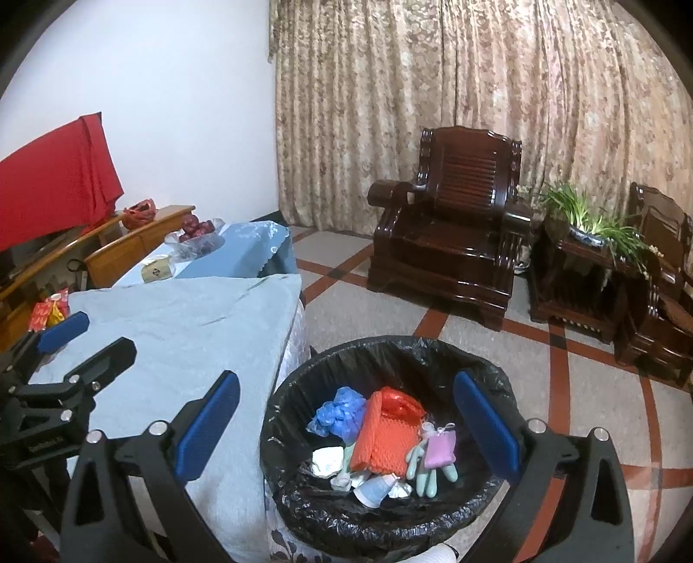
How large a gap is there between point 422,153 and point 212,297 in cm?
161.9

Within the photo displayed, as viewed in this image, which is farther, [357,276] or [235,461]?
[357,276]

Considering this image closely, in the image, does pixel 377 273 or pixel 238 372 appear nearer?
pixel 238 372

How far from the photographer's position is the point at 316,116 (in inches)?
79.88

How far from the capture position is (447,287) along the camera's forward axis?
1.296m

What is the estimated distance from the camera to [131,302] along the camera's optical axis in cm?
63.9

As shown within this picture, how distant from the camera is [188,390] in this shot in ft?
1.277

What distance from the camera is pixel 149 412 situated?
0.338 m

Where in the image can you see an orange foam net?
(381, 437)

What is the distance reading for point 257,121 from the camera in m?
2.112

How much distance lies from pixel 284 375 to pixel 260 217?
8.094 feet

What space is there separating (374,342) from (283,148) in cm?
262.6

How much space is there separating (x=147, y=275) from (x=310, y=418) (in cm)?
75.3

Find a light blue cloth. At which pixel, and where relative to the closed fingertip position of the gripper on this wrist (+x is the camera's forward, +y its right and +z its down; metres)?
(194, 320), offset (0.434, -0.365, 0.023)

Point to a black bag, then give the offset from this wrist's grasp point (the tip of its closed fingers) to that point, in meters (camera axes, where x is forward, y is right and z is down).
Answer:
(302, 380), offset (0.263, -0.068, 0.095)

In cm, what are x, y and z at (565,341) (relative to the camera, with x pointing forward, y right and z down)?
(108.6, 121.2, 25.3)

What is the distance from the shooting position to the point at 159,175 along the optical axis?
4.923 ft

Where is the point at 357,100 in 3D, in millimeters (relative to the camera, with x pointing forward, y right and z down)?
(1814, 96, -1646)

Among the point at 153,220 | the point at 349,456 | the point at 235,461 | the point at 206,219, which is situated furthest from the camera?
the point at 206,219

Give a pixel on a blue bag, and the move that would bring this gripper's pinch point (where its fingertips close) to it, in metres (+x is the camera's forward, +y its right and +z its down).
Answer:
(340, 410), offset (0.263, -0.011, 0.145)

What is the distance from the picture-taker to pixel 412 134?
67.84 inches
